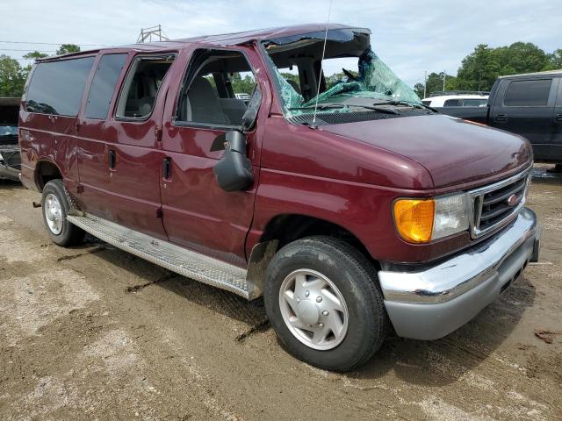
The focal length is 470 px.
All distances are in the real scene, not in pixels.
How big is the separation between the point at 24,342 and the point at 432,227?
9.45ft

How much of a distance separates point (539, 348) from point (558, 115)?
21.7 ft

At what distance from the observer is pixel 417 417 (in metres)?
2.46

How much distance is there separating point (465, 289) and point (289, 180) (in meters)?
1.17

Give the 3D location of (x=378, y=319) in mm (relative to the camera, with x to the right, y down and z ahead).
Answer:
(539, 607, 2607)

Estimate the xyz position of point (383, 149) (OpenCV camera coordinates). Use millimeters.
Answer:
(556, -332, 2555)

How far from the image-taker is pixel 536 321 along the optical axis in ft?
11.3

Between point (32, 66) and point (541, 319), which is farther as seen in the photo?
point (32, 66)

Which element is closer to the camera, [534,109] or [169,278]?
[169,278]

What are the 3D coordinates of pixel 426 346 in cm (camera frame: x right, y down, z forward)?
(98, 92, 318)

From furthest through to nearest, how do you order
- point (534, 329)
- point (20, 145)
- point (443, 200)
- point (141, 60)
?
point (20, 145) → point (141, 60) → point (534, 329) → point (443, 200)

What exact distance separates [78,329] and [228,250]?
1294mm

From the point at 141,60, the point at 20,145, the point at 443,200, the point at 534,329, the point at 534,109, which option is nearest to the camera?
the point at 443,200

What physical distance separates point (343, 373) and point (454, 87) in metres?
80.3

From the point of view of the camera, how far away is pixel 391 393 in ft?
8.81

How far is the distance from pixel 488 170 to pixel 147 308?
275 cm

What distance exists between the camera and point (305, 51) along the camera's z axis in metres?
4.01

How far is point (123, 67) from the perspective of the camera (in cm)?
418

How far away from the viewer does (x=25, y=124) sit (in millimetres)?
5562

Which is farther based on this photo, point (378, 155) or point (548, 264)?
point (548, 264)

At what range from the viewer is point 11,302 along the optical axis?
400 cm

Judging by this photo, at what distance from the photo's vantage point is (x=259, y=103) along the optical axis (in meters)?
3.08

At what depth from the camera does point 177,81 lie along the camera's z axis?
3588 millimetres
